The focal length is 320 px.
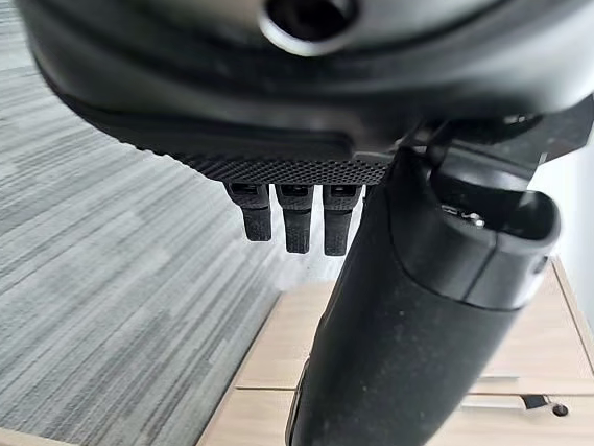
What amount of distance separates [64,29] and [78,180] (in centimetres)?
82.2

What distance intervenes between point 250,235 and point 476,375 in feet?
0.457

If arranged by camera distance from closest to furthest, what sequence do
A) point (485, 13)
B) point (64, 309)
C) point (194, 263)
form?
point (485, 13), point (64, 309), point (194, 263)

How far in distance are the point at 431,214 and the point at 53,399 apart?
78.1 cm

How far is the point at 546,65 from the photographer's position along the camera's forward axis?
44 mm

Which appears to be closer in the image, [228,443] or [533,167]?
[533,167]

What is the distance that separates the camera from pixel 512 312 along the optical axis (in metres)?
0.059

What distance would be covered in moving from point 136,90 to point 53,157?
2.700ft

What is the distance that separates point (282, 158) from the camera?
72mm

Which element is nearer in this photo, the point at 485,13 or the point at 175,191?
the point at 485,13

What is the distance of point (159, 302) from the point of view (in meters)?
0.811

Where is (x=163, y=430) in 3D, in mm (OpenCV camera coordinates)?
(-305, 477, 734)

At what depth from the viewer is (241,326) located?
1.002 m

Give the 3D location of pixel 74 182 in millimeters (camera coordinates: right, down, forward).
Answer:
(-475, -85, 736)

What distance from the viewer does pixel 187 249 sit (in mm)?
918

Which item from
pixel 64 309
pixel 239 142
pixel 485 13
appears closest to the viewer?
pixel 485 13

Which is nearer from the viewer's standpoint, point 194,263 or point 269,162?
point 269,162

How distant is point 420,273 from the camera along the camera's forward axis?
5.8cm

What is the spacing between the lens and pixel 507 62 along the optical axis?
0.043 metres

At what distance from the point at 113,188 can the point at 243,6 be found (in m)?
0.866

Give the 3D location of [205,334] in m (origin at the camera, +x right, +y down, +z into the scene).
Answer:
(-0.252, 0.311, 0.890)

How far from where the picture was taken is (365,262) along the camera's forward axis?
0.216ft
